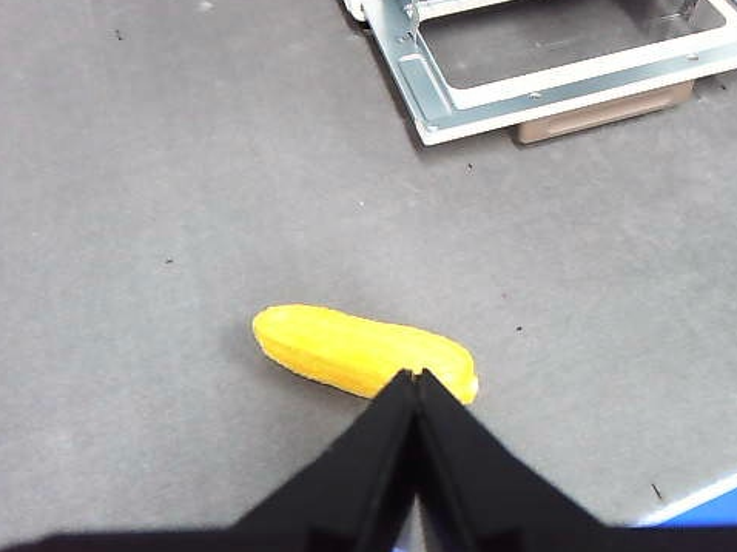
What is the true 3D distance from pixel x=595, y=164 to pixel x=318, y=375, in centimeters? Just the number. 25.1
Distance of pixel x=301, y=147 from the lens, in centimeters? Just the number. 51.9
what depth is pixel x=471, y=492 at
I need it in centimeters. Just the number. 8.6
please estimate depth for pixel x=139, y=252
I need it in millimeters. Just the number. 478
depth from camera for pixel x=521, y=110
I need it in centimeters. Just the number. 45.3
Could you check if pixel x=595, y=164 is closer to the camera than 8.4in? no
